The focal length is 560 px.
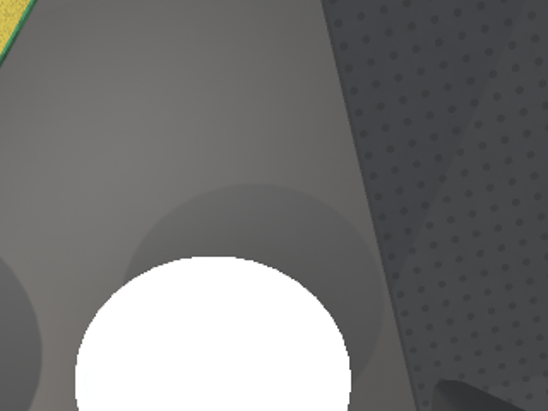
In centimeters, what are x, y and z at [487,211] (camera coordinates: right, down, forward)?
(35.8, 0.8, 102.4)

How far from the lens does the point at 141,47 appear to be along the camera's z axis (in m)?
0.180

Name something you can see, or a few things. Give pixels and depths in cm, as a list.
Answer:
- bowl (213, 381): 20.8 cm

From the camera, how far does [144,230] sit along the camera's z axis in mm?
195

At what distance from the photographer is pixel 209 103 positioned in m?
0.187

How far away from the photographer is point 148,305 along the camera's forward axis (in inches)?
7.66

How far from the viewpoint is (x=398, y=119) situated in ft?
3.158

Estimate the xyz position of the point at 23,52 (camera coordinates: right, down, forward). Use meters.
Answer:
(-0.084, -0.052, 0.174)

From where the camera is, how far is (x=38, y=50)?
6.89 inches

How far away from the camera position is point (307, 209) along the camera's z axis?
20.1 centimetres

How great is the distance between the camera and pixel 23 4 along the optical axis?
0.160m
